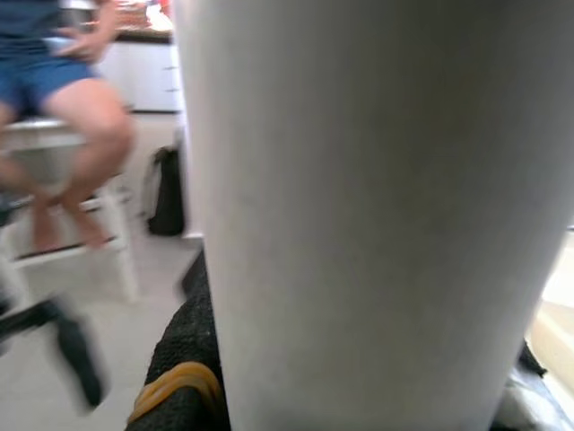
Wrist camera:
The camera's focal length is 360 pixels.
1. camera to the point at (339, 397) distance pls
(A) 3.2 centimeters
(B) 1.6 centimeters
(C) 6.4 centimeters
C
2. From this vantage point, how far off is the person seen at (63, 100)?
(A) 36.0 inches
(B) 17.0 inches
A
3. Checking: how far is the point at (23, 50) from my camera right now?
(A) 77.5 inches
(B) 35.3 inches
B
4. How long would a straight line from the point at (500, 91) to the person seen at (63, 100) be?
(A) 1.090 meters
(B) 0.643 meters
A
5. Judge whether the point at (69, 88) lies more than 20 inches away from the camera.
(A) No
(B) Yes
B
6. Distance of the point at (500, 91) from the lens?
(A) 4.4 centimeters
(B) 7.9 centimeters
A
